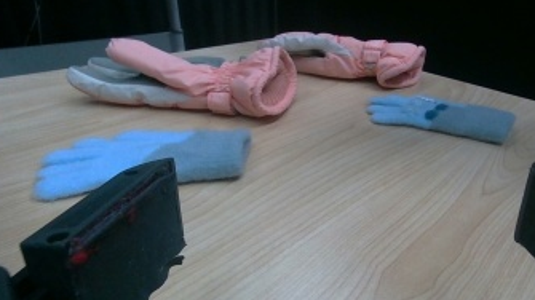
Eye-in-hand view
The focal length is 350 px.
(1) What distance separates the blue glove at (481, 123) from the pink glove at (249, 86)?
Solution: approximately 206 mm
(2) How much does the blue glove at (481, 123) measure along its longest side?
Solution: approximately 132 mm
